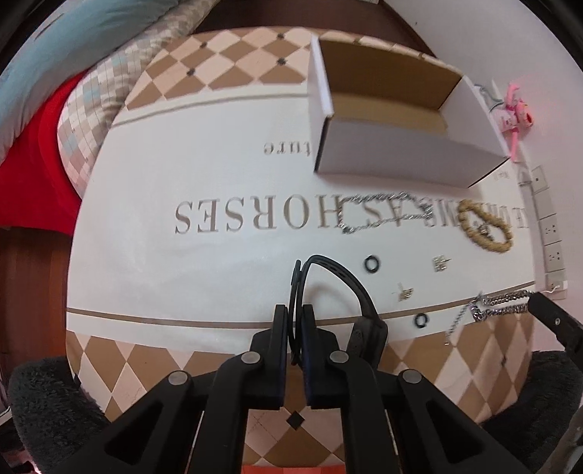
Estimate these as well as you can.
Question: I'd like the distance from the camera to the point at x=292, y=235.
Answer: 0.186 m

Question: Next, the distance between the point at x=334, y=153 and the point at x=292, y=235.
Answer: 0.072 m

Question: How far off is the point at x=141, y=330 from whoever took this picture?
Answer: 0.161 m

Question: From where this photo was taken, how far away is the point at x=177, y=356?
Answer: 0.157 m

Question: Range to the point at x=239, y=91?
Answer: 0.228 m

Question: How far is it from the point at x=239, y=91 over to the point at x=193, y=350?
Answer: 0.266 m

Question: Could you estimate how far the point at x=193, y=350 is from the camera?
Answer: 0.159 m

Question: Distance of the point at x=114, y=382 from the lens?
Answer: 0.144 m

